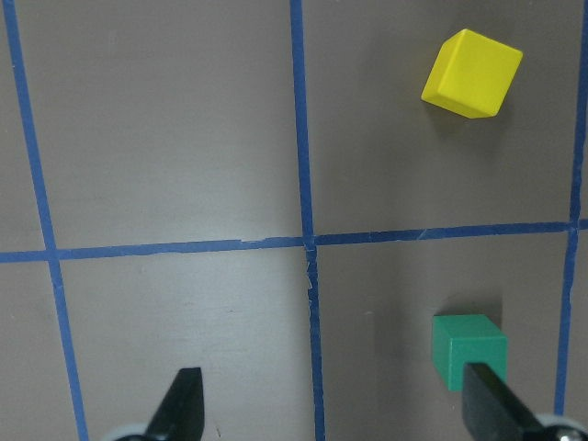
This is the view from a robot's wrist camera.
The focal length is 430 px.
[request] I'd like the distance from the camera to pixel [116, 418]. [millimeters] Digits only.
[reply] 424
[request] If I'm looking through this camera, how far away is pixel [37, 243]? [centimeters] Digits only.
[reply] 38.9
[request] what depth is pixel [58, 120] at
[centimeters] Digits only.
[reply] 36.8
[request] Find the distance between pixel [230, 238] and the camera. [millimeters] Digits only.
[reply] 388
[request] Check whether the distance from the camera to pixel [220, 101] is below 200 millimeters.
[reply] No
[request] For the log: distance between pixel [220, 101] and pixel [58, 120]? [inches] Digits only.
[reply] 5.6
